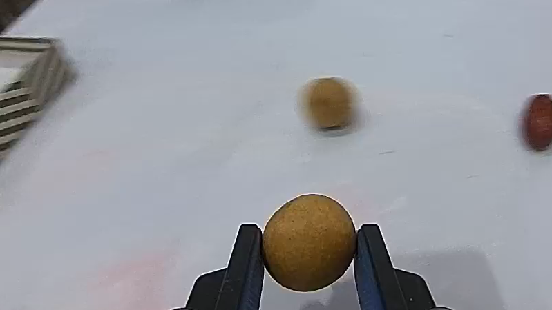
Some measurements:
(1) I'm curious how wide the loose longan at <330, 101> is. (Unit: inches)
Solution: Looks like 1.0 in.
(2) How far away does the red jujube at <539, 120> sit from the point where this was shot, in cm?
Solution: Depth: 17.1 cm.
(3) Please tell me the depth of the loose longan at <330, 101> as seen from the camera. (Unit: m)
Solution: That's 0.197 m.
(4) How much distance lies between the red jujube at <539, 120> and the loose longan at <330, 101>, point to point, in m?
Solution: 0.098 m or so.
